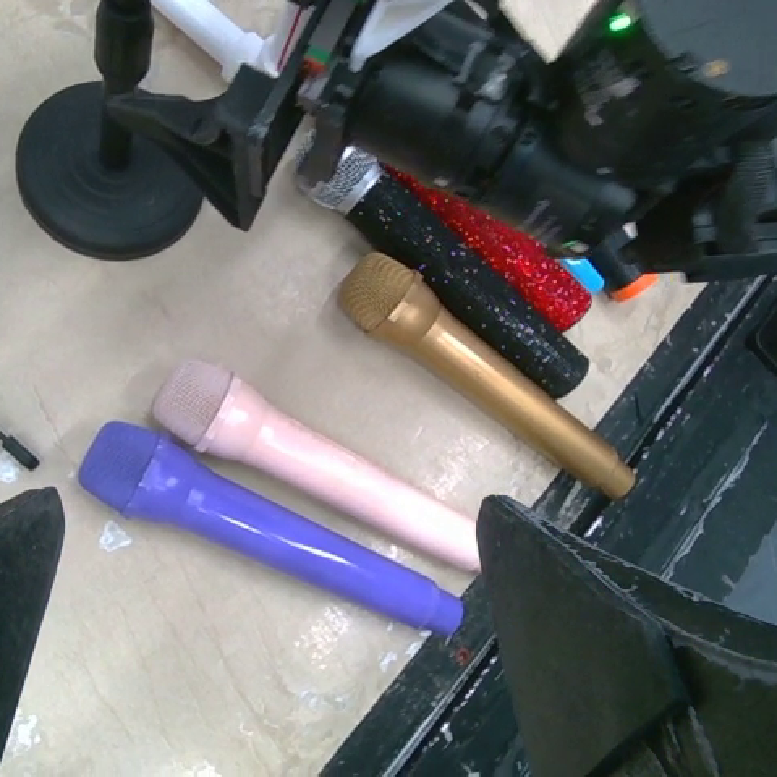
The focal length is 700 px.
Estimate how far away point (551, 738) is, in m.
0.105
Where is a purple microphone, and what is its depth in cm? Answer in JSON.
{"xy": [140, 473], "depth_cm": 35.2}
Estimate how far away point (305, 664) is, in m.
0.406
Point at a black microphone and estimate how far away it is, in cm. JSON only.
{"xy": [402, 227], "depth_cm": 43.3}
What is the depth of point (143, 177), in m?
0.410
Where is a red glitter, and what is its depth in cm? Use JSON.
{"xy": [534, 274], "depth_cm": 45.9}
